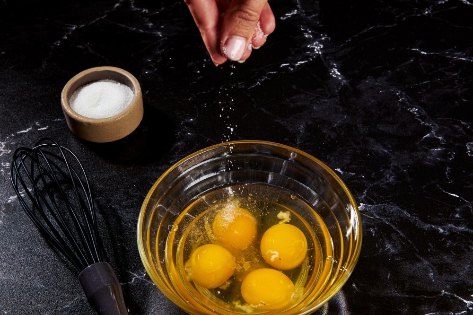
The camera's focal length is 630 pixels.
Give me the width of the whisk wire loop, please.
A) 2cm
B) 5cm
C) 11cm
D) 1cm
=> B)
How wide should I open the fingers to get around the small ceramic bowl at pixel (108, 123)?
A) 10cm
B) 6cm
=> B)
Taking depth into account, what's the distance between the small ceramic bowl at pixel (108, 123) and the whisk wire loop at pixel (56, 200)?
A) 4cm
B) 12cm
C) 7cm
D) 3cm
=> C)
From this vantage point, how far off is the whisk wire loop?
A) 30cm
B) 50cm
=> B)
